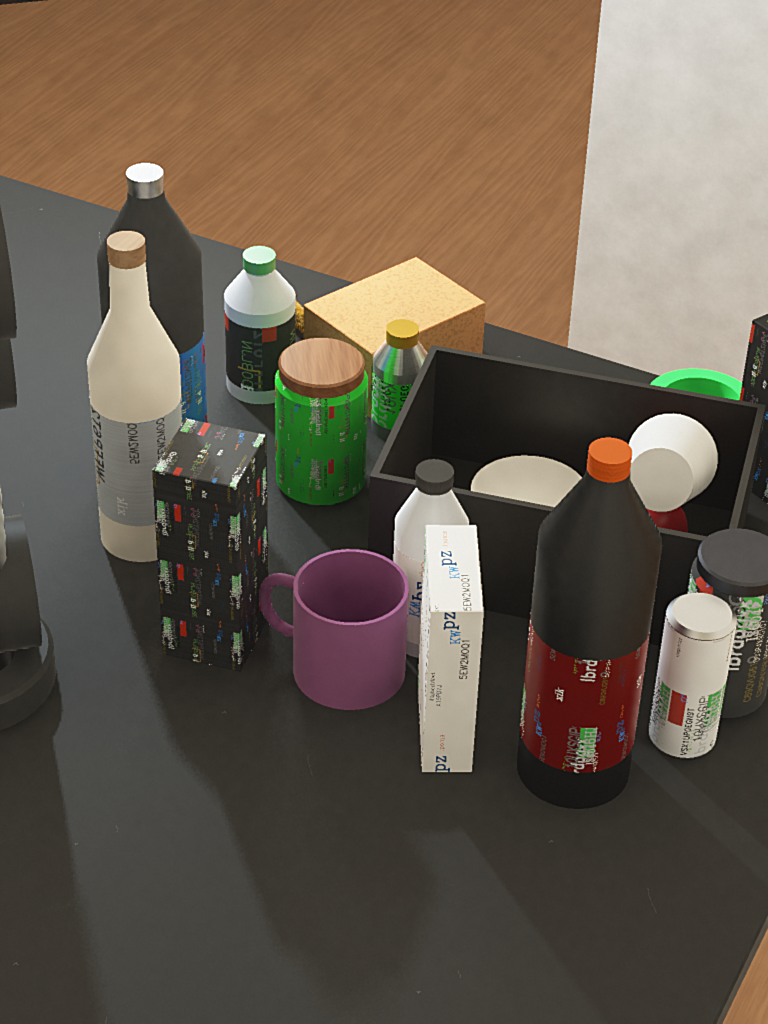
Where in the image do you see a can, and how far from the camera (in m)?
(692, 674), 1.555 m

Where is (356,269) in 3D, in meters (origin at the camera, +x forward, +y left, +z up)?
(3.888, 0.052, 0.458)

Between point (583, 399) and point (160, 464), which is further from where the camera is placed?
point (583, 399)

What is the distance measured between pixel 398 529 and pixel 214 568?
149mm

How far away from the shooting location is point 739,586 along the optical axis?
1.562 metres

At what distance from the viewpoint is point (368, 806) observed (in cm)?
156.9

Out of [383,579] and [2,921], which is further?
[383,579]

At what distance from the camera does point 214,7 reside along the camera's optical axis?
474.4cm

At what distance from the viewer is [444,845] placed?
154.1 centimetres

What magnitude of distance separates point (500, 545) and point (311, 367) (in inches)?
9.34

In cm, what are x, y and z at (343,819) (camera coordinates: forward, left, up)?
(155.8, 3.1, -23.3)

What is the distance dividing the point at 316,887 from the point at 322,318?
64.1 cm

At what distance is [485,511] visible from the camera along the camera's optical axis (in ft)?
5.517

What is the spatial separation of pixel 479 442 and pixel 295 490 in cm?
17.9

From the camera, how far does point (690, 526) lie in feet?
6.028

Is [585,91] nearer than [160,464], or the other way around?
[160,464]

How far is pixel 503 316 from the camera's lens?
3776mm

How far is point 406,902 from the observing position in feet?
4.912
